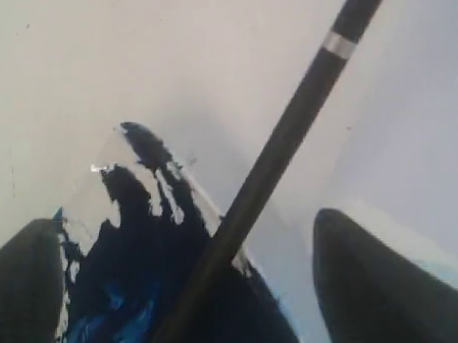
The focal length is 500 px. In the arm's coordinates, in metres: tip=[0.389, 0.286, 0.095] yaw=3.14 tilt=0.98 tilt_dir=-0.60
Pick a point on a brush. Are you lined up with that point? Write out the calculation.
Brush: pixel (299, 110)
Going straight down, the gripper lands at: (386, 237)
Offset right in the picture ≈ -0.033 m
Offset up in the picture ≈ 0.049 m
Picture right, in the arm's axes = (cos(yaw), sin(yaw)) = (cos(3.14), sin(3.14)) = (-1.000, 0.002)
Picture up, in the arm's axes = (-sin(yaw), cos(yaw)) = (-0.002, -1.000)
Move = offset right × picture right + offset up × picture up = -0.033 × (-1.000, 0.002) + 0.049 × (-0.002, -1.000) = (0.033, -0.049) m
New position = tip + move = (0.389, 0.286) + (0.033, -0.049) = (0.422, 0.237) m
Distance to move = √(0.033² + (-0.049)²) = 0.059 m
Lined up (within 0.02 m)? 0.059 ≥ 0.02, so no
